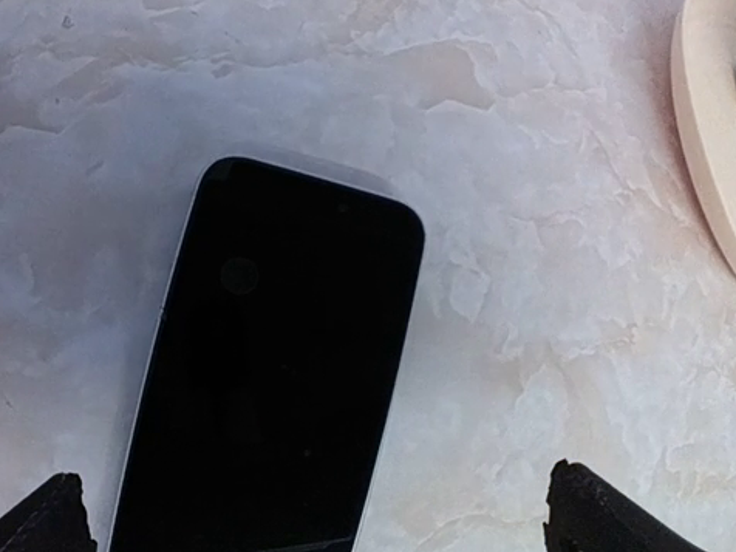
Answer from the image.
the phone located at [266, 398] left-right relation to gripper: left
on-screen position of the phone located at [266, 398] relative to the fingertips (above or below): above
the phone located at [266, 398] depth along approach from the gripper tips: 5.0 cm
